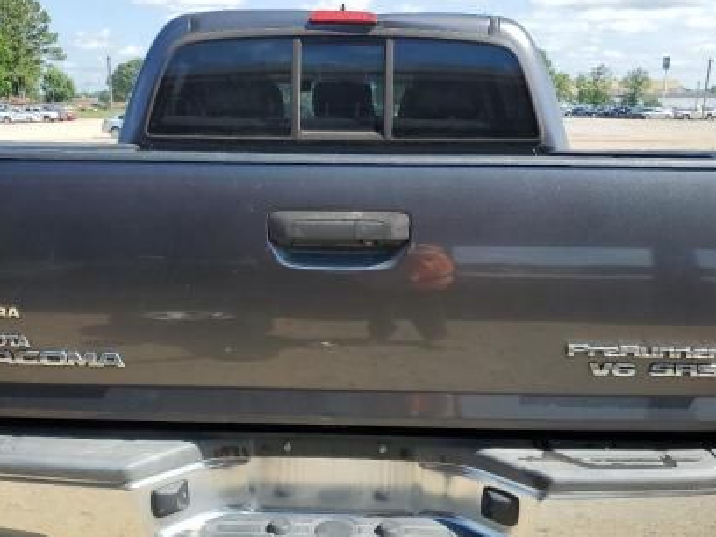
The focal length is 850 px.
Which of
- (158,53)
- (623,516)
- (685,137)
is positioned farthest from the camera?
(685,137)

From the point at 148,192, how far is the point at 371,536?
3.57 ft

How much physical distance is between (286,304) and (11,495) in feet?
2.99

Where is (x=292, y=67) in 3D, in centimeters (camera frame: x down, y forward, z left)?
(-85, 364, 28)

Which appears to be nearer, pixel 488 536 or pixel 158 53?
pixel 488 536

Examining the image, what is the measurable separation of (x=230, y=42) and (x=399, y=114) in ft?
2.64

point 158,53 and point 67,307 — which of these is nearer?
point 67,307

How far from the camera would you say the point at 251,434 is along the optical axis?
2.36 metres

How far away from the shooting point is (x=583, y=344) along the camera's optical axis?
225 cm

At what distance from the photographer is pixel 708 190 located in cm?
223

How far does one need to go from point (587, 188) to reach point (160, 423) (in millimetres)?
1321

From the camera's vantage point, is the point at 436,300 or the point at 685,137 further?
the point at 685,137

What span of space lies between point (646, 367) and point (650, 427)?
0.18 meters

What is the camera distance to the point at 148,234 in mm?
2226

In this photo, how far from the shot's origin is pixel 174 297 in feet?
7.33

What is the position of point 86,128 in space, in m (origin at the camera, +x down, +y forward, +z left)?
(-9.42, 57.38, 18.36)

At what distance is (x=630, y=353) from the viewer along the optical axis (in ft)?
7.38

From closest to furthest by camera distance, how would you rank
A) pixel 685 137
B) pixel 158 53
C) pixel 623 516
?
1. pixel 623 516
2. pixel 158 53
3. pixel 685 137

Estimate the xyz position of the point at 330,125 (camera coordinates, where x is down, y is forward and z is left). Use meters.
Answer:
(-0.64, 3.83, 0.12)

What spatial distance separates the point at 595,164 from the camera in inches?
88.9

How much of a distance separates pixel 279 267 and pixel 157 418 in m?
0.56

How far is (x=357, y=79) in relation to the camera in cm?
373

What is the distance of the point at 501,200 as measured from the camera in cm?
223
